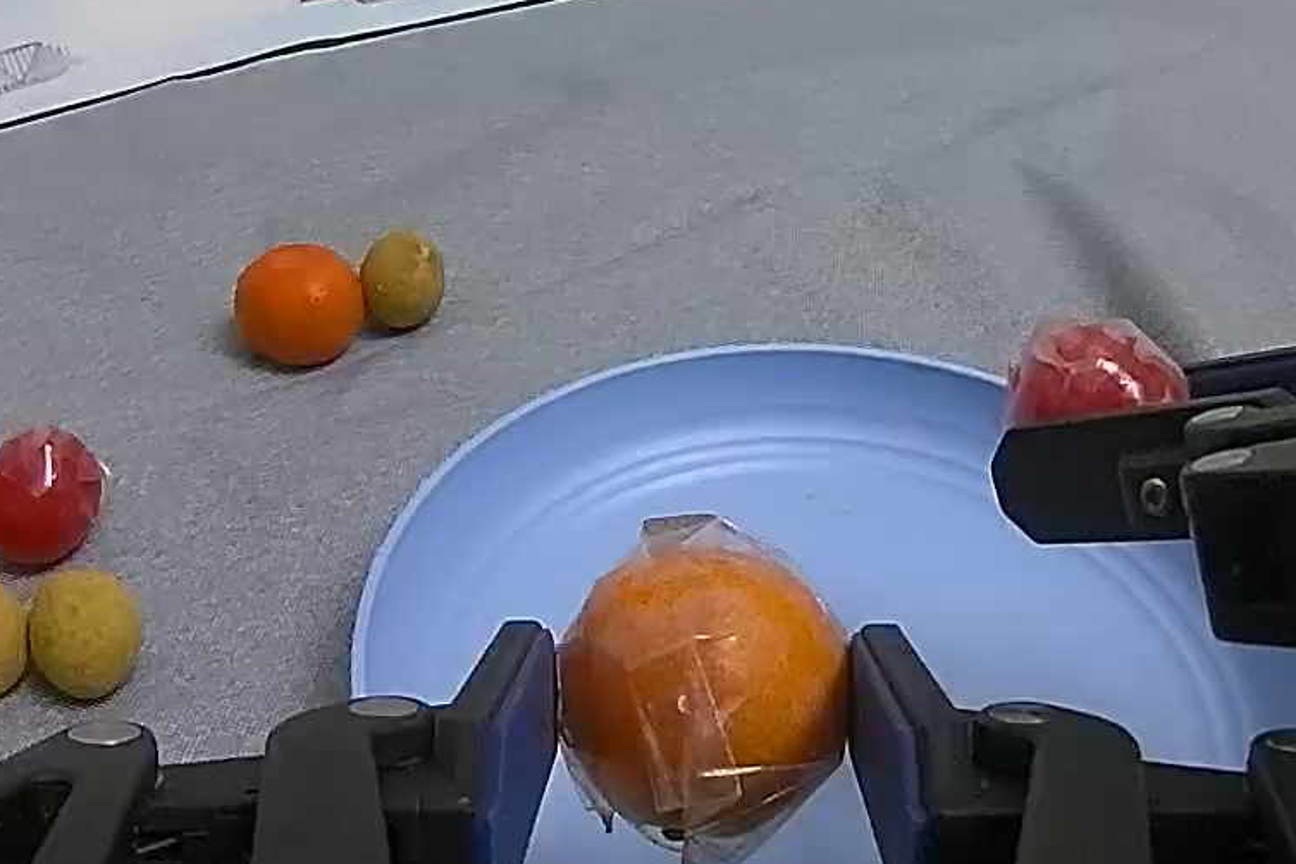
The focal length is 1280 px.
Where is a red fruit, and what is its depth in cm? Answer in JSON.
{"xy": [43, 487], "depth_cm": 26.7}
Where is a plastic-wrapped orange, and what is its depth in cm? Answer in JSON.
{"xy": [704, 689], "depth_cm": 13.3}
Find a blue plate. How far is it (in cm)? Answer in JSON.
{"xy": [847, 456], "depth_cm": 32.0}
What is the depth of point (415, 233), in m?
0.372
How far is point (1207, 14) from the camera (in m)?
0.671
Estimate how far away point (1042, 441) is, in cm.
17.5
